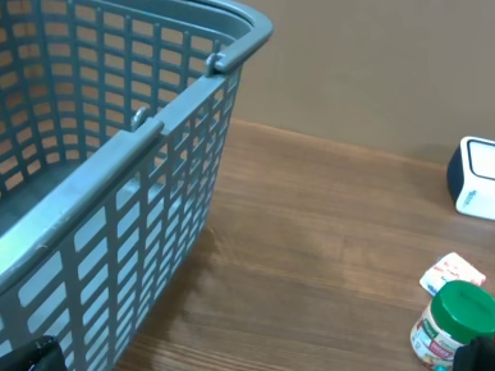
Check the distance from my fingertips to the jar lid near <466, 311>. (Unit: centimetres) -> 38.5 cm.
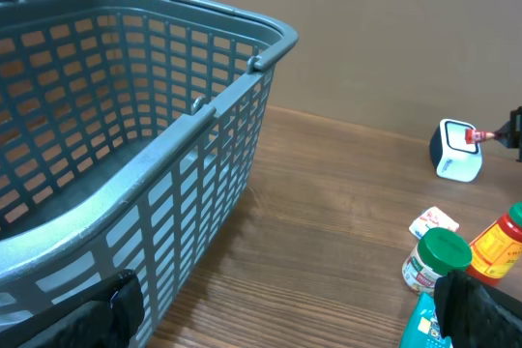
Check the distance from my fingertips to the jar lid near <444, 250>. (Unit: centimetres) -> 38.6 cm.
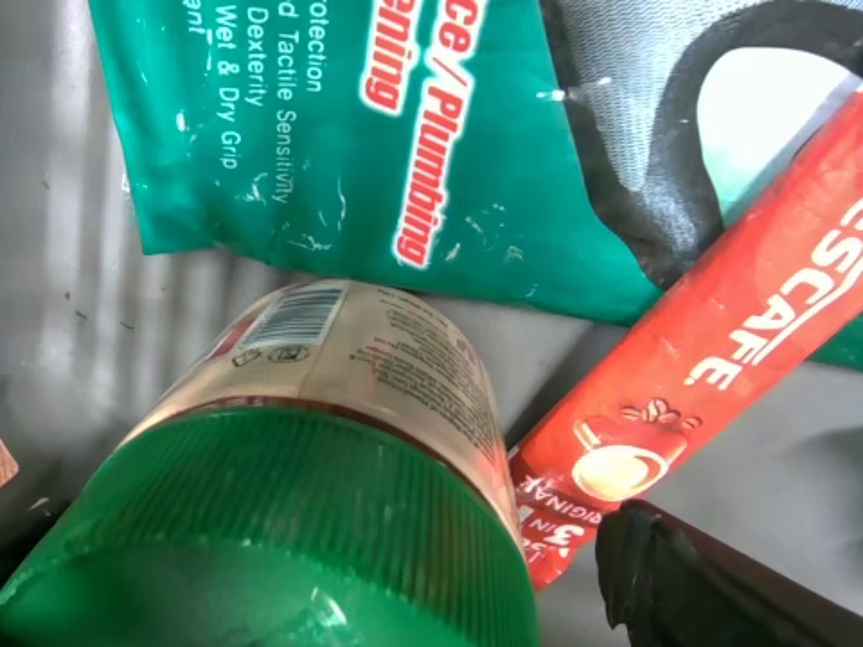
Check the distance from my fingertips to the package near <822, 245>. (Unit: centimetres) -> 8.8 cm.
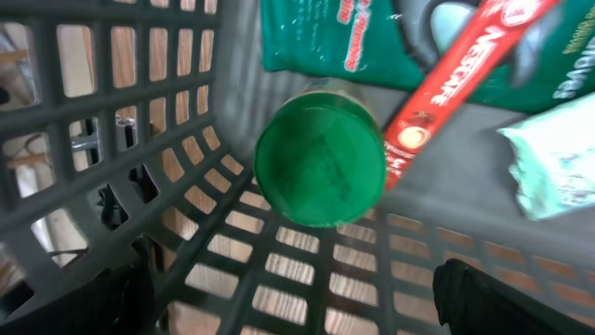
Check the distance from my fingertips to the green packet near <375, 42>. (Unit: centimetres) -> 14.2 cm.
